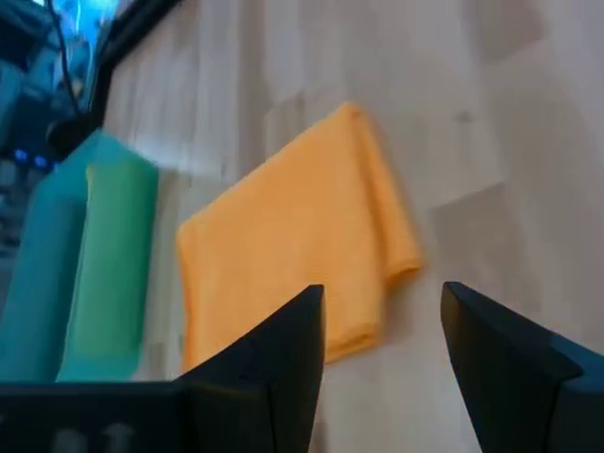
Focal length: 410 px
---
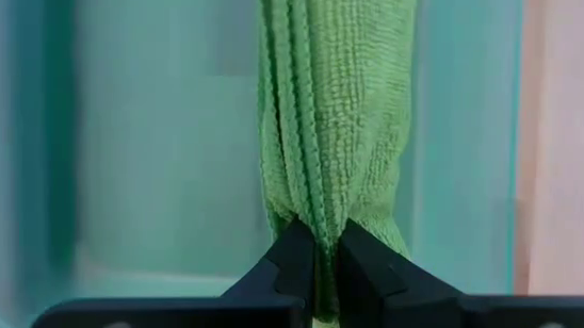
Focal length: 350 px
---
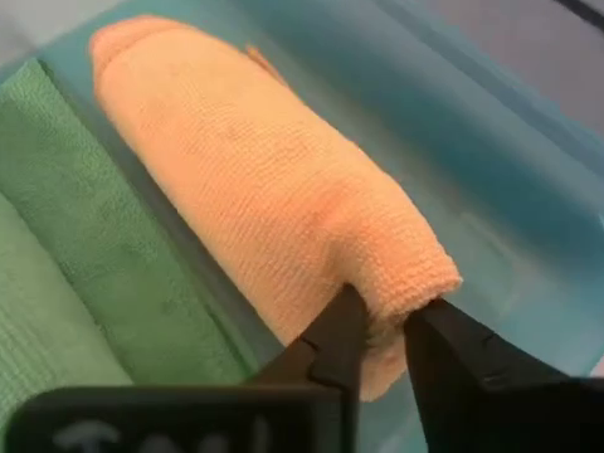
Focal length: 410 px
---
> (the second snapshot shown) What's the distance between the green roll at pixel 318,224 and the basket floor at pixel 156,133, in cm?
10.2
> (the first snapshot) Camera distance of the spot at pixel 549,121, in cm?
19.6
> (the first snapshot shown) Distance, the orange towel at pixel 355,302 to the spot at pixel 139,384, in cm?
19.5
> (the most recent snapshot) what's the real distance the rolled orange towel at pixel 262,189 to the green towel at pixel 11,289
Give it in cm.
7.2
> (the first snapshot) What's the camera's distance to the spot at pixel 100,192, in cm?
43.9
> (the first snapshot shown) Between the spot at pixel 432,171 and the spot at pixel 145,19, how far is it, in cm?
56.4
